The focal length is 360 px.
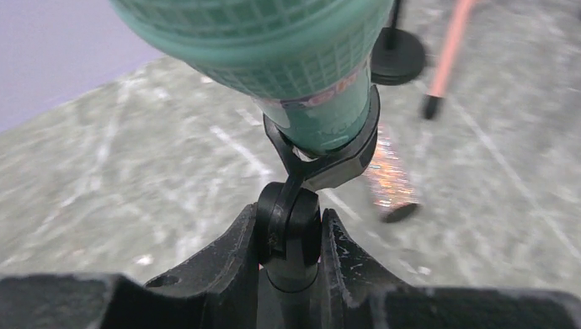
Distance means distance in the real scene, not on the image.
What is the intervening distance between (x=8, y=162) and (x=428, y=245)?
1.543 feet

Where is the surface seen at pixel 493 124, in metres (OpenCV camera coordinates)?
(0.240, -0.048, 0.418)

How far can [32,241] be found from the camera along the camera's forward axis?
14.47 inches

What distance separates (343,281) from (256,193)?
0.31 meters

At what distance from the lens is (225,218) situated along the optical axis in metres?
0.37

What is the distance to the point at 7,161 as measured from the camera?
0.43m

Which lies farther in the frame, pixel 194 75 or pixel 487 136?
pixel 194 75

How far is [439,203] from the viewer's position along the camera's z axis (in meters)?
0.36

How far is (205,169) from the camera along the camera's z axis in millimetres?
407

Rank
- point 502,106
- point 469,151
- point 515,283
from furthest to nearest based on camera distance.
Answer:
point 502,106
point 469,151
point 515,283

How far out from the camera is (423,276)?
318 millimetres

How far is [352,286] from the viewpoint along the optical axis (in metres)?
0.07

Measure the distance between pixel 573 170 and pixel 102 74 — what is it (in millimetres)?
585

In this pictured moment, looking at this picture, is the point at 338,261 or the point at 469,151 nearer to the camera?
the point at 338,261

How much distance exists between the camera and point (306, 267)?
0.436ft

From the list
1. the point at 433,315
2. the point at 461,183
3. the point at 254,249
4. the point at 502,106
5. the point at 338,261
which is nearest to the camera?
the point at 433,315

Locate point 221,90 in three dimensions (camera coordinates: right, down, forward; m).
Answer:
(-0.090, -0.096, 0.482)

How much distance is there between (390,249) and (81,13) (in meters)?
0.45

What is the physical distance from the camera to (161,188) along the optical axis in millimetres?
395

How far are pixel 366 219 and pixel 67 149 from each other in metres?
0.35

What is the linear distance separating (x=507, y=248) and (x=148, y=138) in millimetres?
403

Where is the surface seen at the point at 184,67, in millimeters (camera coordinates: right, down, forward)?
(-146, -134, 515)

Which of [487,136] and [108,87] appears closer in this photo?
[487,136]
